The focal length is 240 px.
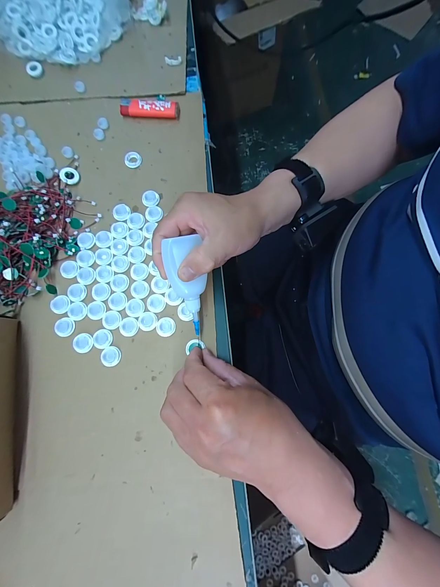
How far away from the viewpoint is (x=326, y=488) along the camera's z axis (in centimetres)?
20.0

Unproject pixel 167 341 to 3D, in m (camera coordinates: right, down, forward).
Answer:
(-0.064, 0.057, 0.292)

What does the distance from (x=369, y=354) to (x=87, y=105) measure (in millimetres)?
510

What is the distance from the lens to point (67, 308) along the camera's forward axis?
0.30 meters

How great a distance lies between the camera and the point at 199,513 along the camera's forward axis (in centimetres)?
25.1

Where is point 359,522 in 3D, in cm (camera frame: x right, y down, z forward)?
(11.1, 18.1, 19.2)

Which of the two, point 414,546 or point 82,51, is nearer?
point 414,546

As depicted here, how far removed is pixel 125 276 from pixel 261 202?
18.8 cm

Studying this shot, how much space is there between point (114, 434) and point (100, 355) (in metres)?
0.09

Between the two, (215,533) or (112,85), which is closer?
(215,533)

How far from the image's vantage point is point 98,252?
31.2 centimetres

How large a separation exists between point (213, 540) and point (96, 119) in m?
0.54

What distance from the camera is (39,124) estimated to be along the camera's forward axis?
354mm

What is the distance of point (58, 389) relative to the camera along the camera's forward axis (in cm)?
27.8

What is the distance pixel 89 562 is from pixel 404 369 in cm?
37.3

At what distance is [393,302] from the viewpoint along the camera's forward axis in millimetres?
250

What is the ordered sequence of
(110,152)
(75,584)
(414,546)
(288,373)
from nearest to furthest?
1. (414,546)
2. (75,584)
3. (110,152)
4. (288,373)

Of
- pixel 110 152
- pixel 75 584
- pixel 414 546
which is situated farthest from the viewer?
pixel 110 152

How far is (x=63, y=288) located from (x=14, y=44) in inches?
15.83

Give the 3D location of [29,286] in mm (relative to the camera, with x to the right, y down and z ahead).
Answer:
(-237, -9, 302)

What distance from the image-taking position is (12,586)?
0.24 m

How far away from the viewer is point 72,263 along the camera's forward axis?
0.31 m

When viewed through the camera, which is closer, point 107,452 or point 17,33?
point 107,452
